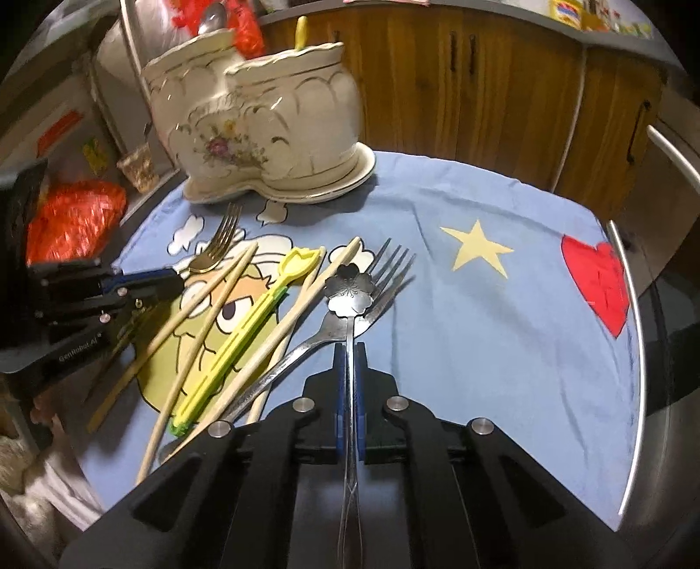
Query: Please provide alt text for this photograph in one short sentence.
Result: A robotic gripper holds a metal utensil above a cloth on which assorted cutlery and sticks are lying.
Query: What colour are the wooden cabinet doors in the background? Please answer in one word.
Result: Brown
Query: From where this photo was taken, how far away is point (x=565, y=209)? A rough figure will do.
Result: roughly 17 cm
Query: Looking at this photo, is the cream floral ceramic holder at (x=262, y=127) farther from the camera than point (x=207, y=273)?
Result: no
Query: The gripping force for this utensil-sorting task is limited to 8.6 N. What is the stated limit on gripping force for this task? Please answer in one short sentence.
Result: The gripping force is limited to 8.6 N.
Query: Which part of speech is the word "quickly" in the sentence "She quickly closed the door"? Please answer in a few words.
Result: It is an adverb.
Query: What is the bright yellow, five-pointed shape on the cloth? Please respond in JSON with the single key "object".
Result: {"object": "star"}
